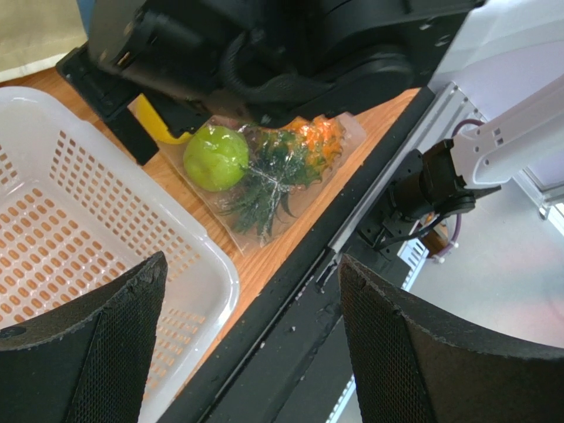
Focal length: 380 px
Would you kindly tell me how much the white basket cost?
I can't tell its price from the photo.
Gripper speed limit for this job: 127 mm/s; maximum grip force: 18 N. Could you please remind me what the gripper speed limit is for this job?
127 mm/s
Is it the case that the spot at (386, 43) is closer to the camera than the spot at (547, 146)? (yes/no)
yes
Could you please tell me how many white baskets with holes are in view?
One
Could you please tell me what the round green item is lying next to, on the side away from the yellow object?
Green leaves in clear plastic
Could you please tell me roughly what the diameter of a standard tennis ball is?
About 6.7 cm
